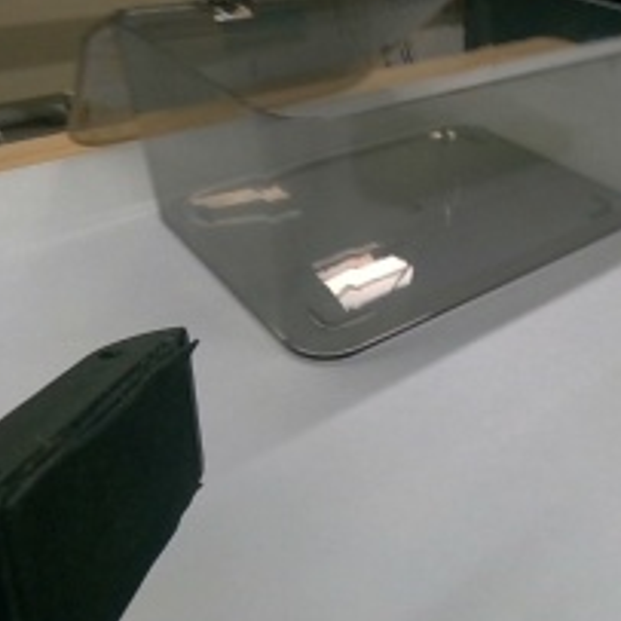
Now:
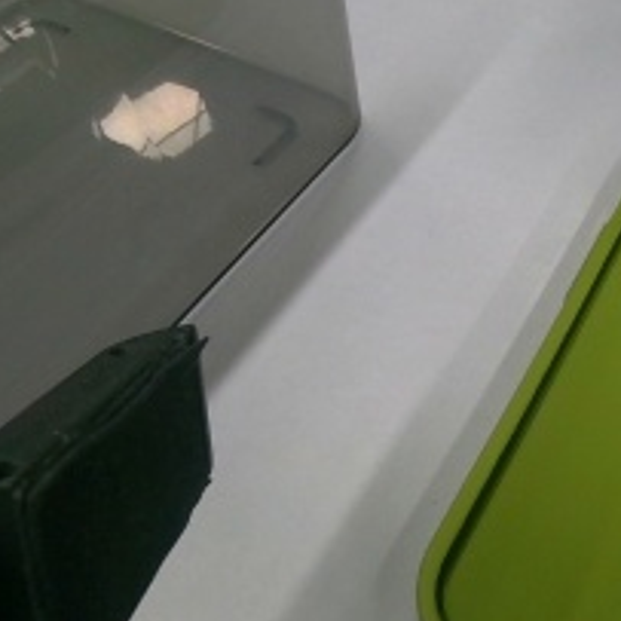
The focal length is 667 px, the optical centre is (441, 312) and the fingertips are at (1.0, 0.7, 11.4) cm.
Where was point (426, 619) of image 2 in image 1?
out of view
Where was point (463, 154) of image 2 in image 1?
out of view
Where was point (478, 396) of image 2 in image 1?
out of view
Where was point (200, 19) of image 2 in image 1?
[558, 152]
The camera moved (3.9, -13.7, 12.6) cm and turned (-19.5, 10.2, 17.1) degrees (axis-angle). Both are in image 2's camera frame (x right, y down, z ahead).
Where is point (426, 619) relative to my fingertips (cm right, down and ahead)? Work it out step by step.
Match in image 1: out of view, so can't triangulate
Depth ≈ 12.2 cm
Right of the camera = (x − centre x) × depth / focal length = (426 − 441) × 12.2 / 667 = -0.3 cm
Down from the camera = (y − centre y) × depth / focal length = (619 − 312) × 12.2 / 667 = 5.6 cm
From the fingertips = (right, down, depth) − fingertips = (-0.3, 5.6, 12.2) − (1.0, 0.7, 11.4) = (-1.3, 4.9, 0.8) cm
Would the fingertips close on that exact spot? no
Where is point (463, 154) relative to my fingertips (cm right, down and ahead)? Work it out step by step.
Match in image 1: out of view, so can't triangulate
Depth ≈ 20.5 cm
Right of the camera = (x − centre x) × depth / focal length = (463 − 441) × 20.5 / 667 = 0.7 cm
Down from the camera = (y − centre y) × depth / focal length = (154 − 312) × 20.5 / 667 = -4.9 cm
From the fingertips = (right, down, depth) − fingertips = (0.7, -4.9, 20.5) − (1.0, 0.7, 11.4) = (-0.3, -5.6, 9.1) cm
Would the fingertips close on that exact spot? no
